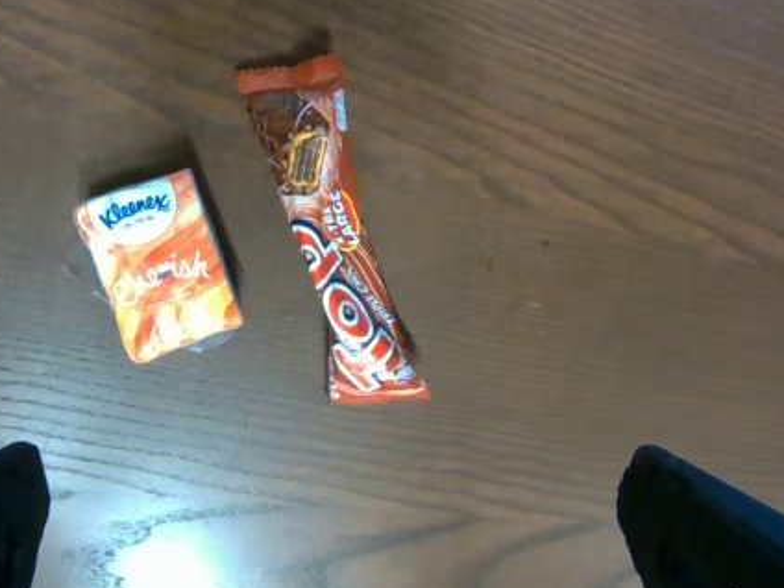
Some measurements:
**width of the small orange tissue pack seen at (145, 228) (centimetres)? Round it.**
5cm or so.

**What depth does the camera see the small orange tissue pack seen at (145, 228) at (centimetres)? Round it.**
About 26cm.

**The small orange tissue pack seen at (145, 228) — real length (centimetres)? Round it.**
7cm end to end.

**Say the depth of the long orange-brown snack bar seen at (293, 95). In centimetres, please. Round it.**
I'd estimate 28cm.

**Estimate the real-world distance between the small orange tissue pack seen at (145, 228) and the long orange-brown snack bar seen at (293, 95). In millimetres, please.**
Around 91mm, point to point.

